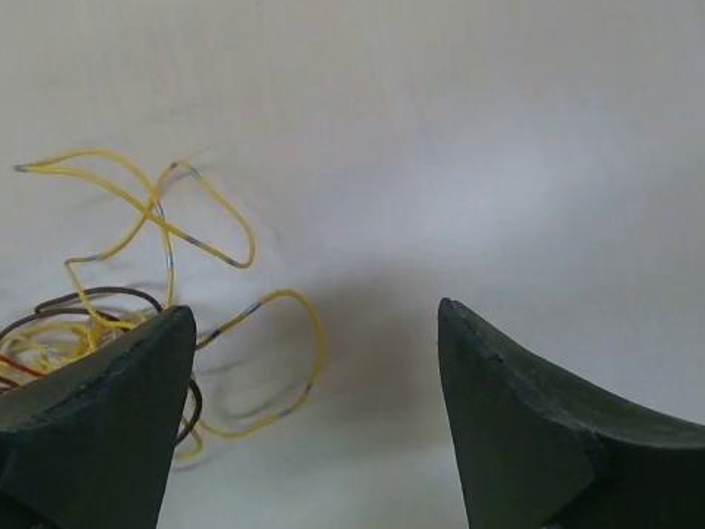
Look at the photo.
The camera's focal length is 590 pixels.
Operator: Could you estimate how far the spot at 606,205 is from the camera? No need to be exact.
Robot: 19 cm.
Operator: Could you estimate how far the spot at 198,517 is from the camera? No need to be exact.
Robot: 20 cm.
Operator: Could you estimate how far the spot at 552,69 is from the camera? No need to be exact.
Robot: 19 cm.
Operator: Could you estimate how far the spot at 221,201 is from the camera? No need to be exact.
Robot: 20 cm.
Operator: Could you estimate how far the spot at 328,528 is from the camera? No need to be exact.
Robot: 20 cm.
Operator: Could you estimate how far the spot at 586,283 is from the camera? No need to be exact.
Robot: 19 cm.
